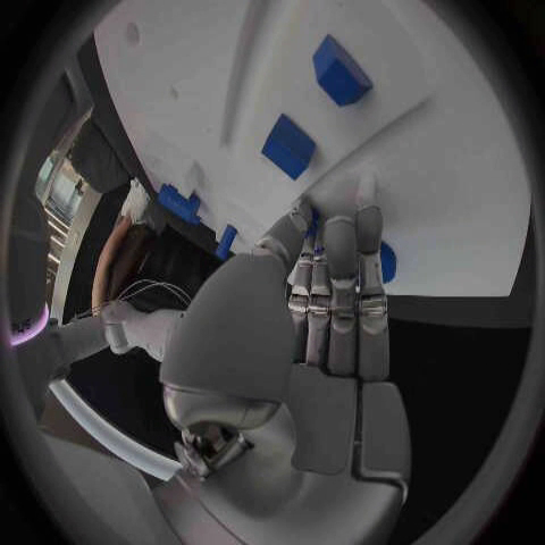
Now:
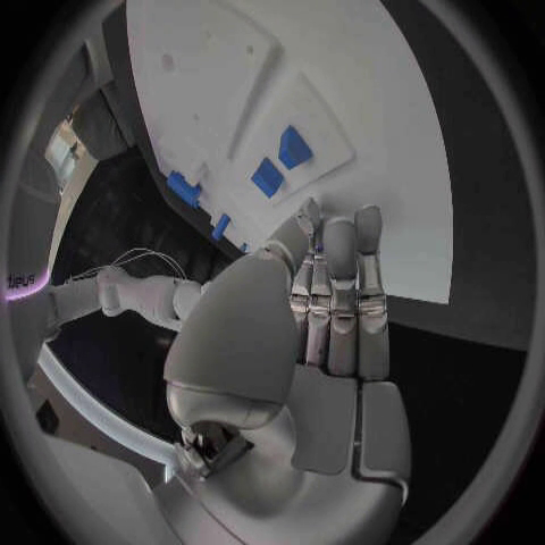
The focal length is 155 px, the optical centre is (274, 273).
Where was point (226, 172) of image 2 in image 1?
[224, 165]
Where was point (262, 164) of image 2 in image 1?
[278, 125]
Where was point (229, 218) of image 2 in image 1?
[236, 229]
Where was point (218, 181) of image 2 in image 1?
[216, 183]
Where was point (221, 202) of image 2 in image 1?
[224, 210]
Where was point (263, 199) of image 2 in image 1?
[281, 191]
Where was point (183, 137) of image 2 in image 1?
[166, 135]
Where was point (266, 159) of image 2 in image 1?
[282, 117]
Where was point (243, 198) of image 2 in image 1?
[251, 198]
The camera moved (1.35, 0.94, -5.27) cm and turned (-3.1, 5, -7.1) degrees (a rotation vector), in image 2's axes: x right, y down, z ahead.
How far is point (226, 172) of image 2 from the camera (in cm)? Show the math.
Match in image 1: (224, 165)
Lens distortion: too large to triangulate
Depth by eye ≈ 16.2 cm
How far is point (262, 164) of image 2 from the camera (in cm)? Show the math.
Match in image 1: (278, 125)
Lens distortion: too large to triangulate
Depth by eye ≈ 10.9 cm
